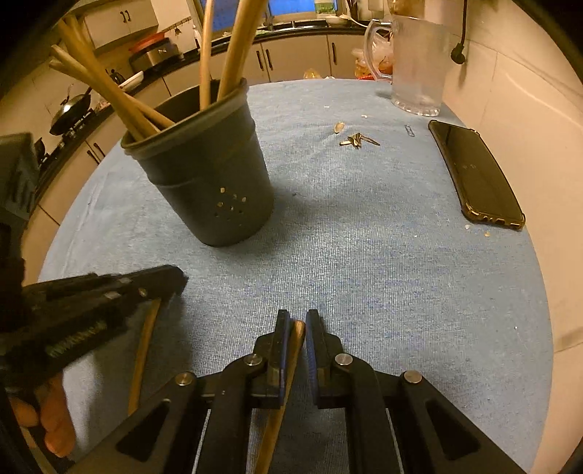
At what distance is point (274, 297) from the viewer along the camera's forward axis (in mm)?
137

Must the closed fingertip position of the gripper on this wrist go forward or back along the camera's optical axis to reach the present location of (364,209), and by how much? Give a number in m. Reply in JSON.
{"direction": "forward", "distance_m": 0.032}

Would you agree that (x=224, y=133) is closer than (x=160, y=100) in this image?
Yes

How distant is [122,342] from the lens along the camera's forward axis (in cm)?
13.1

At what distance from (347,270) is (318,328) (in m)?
0.049

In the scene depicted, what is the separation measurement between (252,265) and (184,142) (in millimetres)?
91

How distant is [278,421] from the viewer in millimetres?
97

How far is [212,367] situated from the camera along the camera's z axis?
0.390ft

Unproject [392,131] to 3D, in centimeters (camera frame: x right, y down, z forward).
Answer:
(11.1, -14.4, 20.9)

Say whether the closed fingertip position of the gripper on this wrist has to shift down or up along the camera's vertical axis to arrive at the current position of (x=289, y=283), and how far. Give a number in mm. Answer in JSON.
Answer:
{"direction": "up", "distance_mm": 20}

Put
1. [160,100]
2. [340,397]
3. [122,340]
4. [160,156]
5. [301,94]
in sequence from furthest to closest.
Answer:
[160,100] > [301,94] > [122,340] > [160,156] > [340,397]

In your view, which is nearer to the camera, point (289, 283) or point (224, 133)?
point (224, 133)

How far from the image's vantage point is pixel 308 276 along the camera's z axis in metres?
0.140

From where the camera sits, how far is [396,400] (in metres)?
0.061

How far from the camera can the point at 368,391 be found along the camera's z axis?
6.0 cm

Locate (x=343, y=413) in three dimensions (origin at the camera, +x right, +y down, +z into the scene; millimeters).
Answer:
(26, 85, 98)

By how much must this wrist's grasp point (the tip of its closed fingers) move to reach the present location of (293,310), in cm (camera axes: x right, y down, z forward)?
(-0.2, -0.5, 0.2)

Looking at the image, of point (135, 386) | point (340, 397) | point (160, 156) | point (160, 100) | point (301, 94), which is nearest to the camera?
point (340, 397)

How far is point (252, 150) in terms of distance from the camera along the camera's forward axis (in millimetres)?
118

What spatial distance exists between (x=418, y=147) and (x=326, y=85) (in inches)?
8.65

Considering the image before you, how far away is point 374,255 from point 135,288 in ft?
0.504

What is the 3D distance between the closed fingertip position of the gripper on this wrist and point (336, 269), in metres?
0.039

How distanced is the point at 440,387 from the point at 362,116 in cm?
28.3

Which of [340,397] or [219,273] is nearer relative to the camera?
[340,397]

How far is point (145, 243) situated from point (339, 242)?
173 mm

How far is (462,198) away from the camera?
0.488ft

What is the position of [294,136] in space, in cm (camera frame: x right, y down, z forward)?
(0.0, -13.2, 21.9)
